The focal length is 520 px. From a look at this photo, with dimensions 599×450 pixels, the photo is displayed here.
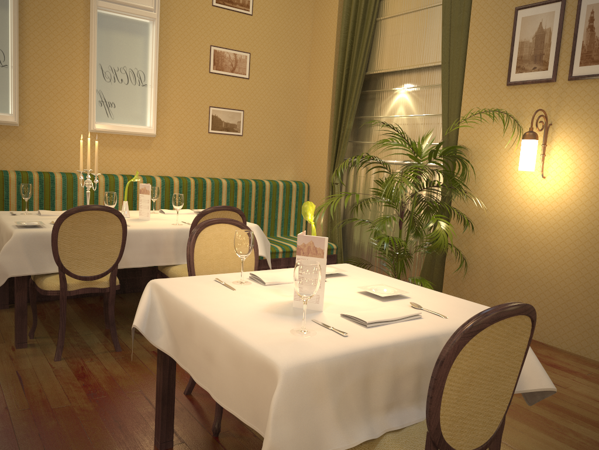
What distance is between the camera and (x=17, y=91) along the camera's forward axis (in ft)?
15.2

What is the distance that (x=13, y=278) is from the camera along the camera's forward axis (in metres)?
4.13

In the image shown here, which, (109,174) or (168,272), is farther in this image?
(109,174)

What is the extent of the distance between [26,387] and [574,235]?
148 inches

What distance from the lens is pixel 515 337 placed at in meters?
1.49

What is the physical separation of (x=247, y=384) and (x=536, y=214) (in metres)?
3.32

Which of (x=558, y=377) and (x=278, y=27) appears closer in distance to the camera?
(x=558, y=377)

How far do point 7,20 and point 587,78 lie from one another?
4.81 metres

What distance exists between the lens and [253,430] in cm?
249

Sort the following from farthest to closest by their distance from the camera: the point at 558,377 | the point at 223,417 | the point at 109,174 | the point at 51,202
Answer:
the point at 109,174, the point at 51,202, the point at 558,377, the point at 223,417

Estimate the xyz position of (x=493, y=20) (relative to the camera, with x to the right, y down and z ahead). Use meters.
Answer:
(1.64, -1.72, 4.37)

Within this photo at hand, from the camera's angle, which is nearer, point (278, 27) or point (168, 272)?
point (168, 272)

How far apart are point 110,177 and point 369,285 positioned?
3.65 m

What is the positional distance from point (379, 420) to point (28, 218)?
3077mm

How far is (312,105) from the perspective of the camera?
6438 mm

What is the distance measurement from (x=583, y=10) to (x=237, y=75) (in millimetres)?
3498

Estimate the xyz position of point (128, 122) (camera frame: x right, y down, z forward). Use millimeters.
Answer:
(-1763, -1058, 5345)

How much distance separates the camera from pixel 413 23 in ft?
17.2

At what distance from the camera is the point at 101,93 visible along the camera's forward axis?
16.9 feet

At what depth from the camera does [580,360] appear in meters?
3.73

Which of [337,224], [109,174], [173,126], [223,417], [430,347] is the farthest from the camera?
[173,126]

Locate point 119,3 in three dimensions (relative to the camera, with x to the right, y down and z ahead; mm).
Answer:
(-1750, -2147, 5030)

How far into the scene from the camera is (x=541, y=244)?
4.07 meters
